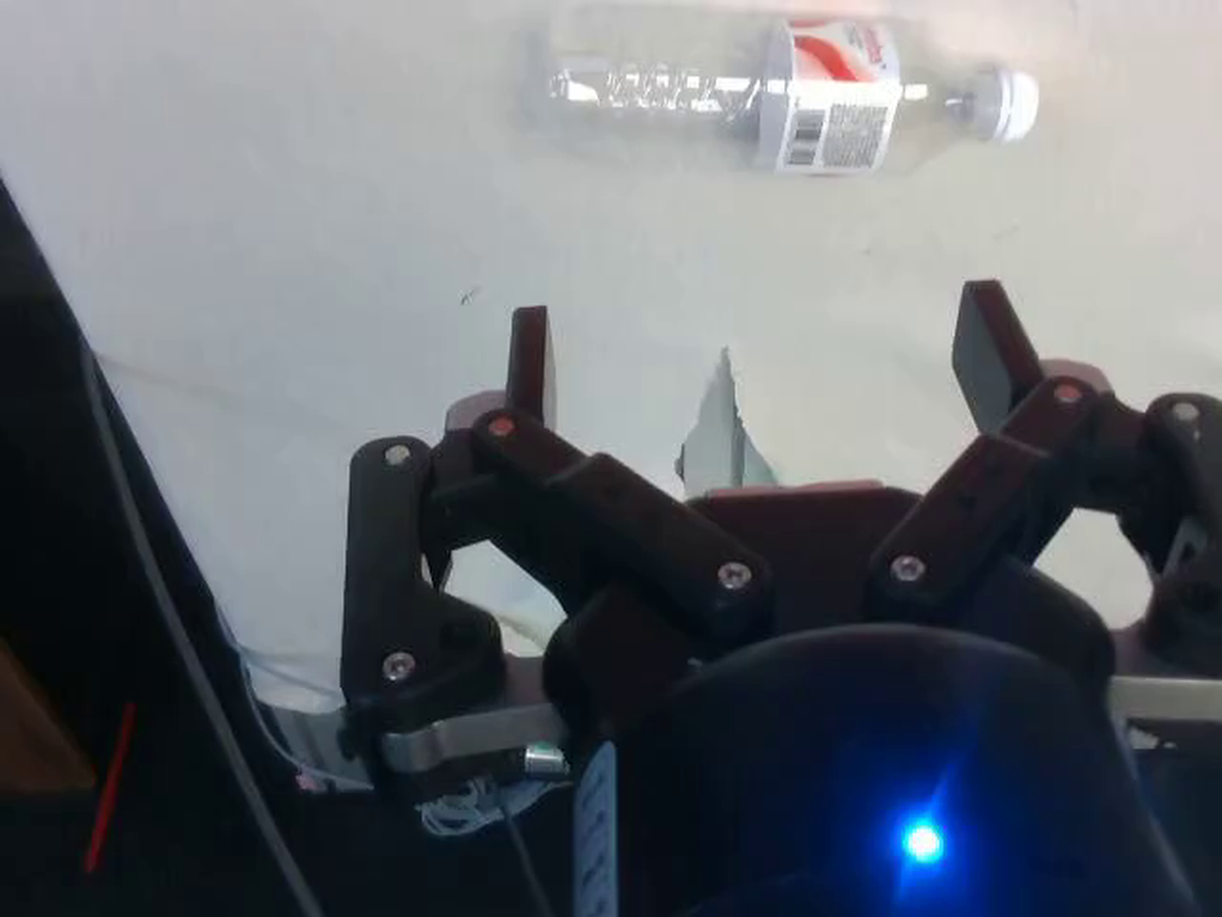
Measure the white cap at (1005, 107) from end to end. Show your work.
True size ≈ 3.2 cm
Edges: (1005, 69), (1005, 142)
Apparent size = 142 - 69 = 73 px
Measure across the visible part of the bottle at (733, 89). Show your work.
True size ≈ 22.9 cm
Edges: (546, 78), (1036, 109)
Apparent size = √((1036 - 546)² + (109 - 78)²) = 491 px
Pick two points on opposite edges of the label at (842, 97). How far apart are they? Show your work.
True size ≈ 5.0 cm
Edges: (786, 95), (898, 99)
Apparent size = √((898 - 786)² + (99 - 95)²) = 112 px
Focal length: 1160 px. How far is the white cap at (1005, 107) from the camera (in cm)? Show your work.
Distance from the camera = focal length · true size / apparent size = 1160 · 3.2 / 73 = 50.8 cm
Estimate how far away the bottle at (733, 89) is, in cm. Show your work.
Distance from the camera = focal length · true size / apparent size = 1160 · 22.9 / 491 = 54.1 cm
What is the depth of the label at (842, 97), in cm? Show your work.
Distance from the camera = focal length · true size / apparent size = 1160 · 5.0 / 112 = 51.8 cm
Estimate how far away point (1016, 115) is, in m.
0.54
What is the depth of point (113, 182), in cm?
60.0
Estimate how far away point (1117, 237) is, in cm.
64.7
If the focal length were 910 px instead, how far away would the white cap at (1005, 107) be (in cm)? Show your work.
Distance from the camera = focal length · true size / apparent size = 910 · 3.2 / 73 = 39.9 cm
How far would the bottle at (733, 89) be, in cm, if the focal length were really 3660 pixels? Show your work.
Distance from the camera = focal length · true size / apparent size = 3660 · 22.9 / 491 = 170.7 cm
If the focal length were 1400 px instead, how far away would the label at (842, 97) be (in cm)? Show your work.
Distance from the camera = focal length · true size / apparent size = 1400 · 5.0 / 112 = 62.5 cm
